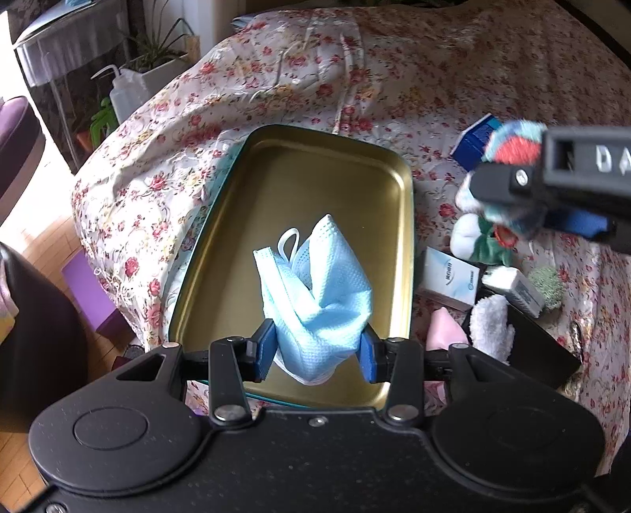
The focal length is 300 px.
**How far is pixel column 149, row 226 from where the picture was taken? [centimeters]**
approximately 28.7 centimeters

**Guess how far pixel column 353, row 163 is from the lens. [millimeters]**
approximately 360 millimeters

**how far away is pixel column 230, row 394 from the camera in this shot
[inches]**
approximately 2.6 inches

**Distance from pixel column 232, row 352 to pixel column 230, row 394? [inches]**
approximately 1.0 inches

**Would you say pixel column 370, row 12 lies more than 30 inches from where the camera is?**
no

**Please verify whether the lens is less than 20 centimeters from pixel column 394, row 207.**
no

